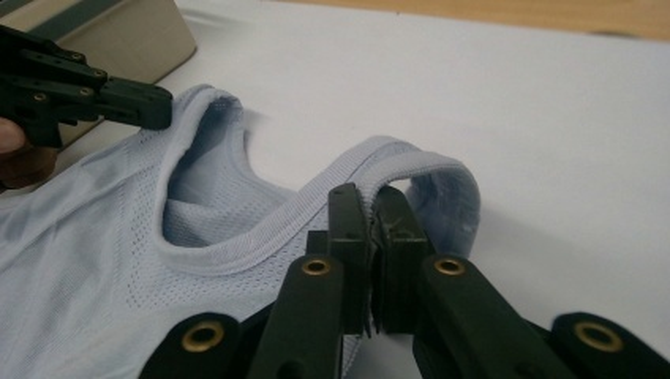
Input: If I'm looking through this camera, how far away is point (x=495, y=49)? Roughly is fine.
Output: About 24 cm from the camera.
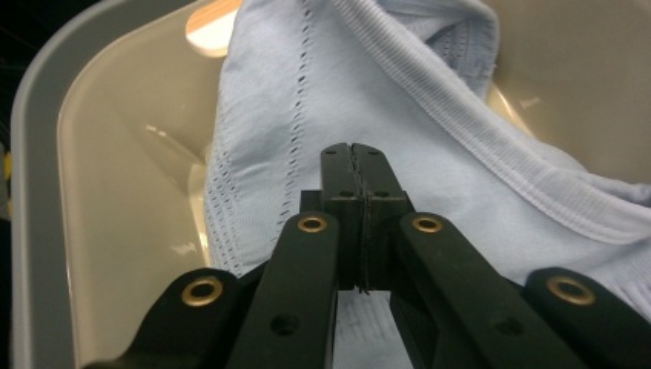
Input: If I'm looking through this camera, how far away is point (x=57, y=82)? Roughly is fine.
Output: About 12 cm from the camera.
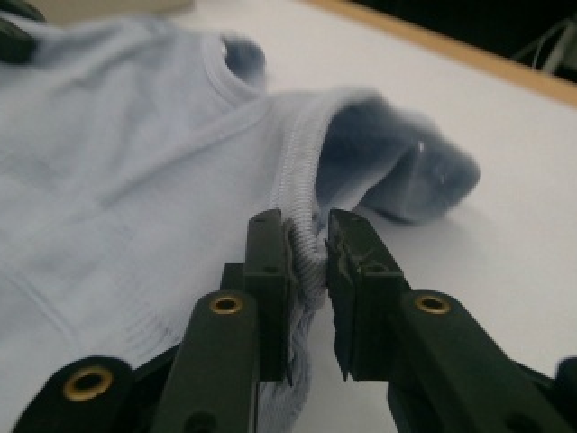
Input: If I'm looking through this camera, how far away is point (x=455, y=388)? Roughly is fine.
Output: About 5 cm from the camera.
